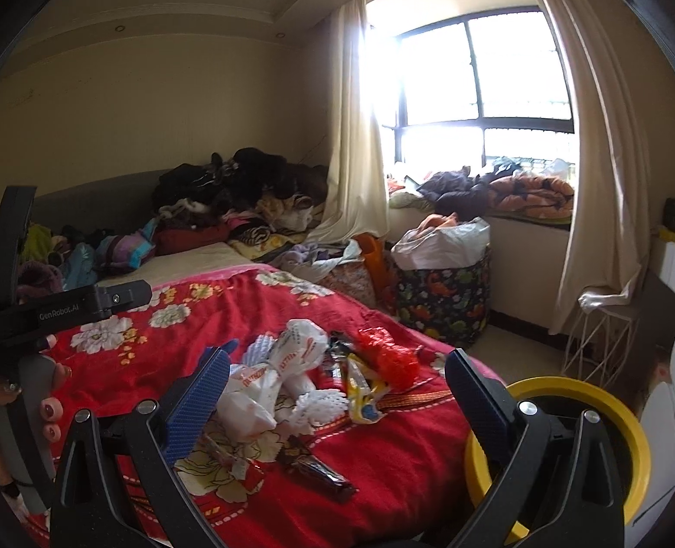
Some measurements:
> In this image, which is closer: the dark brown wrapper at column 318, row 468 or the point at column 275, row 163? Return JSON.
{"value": "dark brown wrapper at column 318, row 468"}
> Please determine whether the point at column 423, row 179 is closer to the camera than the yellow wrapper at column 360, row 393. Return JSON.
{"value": false}
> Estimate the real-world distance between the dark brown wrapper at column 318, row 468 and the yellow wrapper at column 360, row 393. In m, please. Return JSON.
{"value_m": 0.10}
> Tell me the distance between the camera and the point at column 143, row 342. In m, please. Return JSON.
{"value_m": 0.39}
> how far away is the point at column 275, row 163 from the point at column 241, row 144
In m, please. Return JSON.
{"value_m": 0.81}
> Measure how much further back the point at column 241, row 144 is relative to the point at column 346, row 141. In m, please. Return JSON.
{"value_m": 0.48}
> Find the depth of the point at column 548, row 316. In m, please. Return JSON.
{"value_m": 1.11}
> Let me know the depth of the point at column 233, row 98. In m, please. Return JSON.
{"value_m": 2.06}
